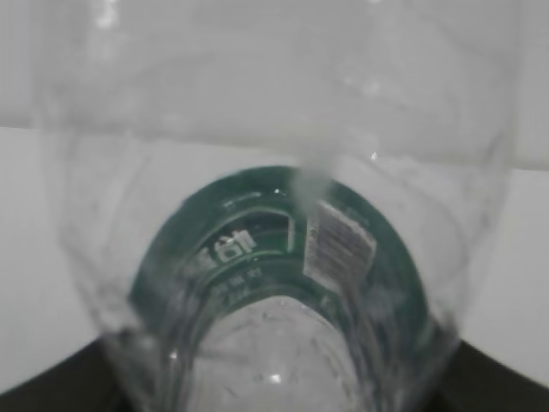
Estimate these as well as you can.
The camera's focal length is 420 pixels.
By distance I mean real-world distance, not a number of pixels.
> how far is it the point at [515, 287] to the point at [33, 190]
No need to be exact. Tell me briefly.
I'd say 35 centimeters.
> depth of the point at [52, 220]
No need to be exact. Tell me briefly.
About 31 centimeters.
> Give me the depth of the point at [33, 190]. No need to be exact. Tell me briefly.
The depth is 33 centimeters.
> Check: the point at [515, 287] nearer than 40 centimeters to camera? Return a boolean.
true
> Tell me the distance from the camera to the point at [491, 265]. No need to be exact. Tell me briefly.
I'd estimate 29 centimeters.
